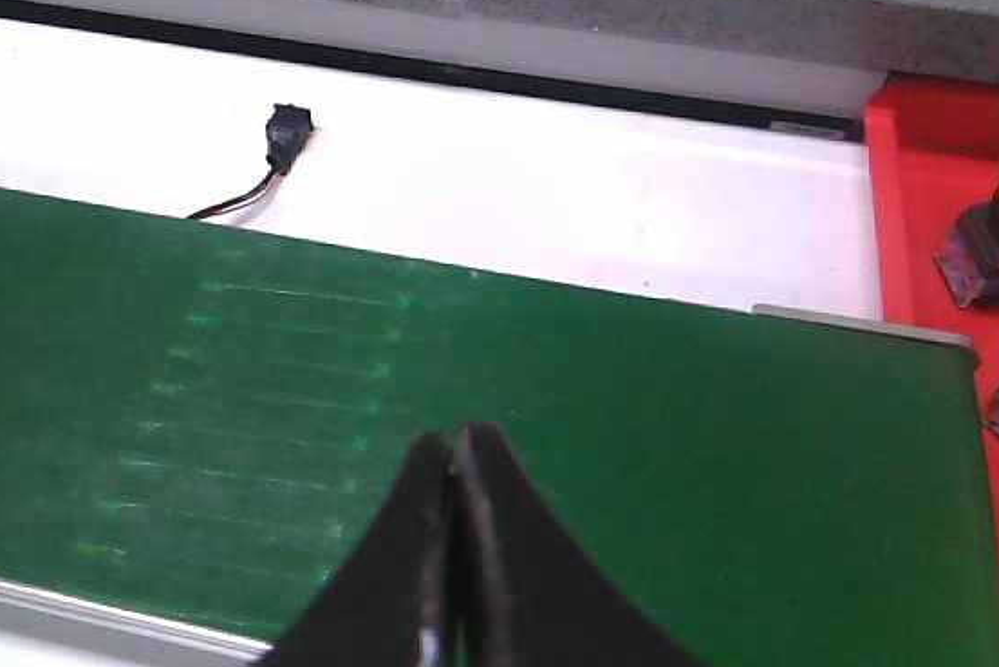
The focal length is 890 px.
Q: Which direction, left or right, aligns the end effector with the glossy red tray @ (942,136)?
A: right
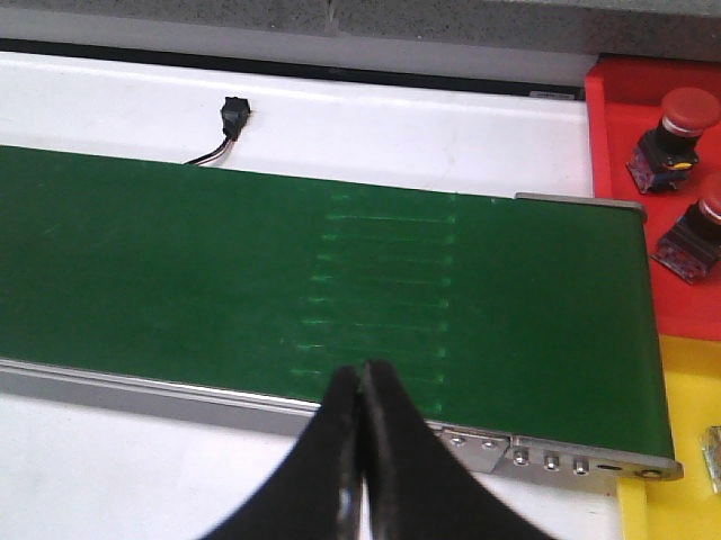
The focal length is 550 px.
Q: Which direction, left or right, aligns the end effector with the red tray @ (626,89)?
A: right
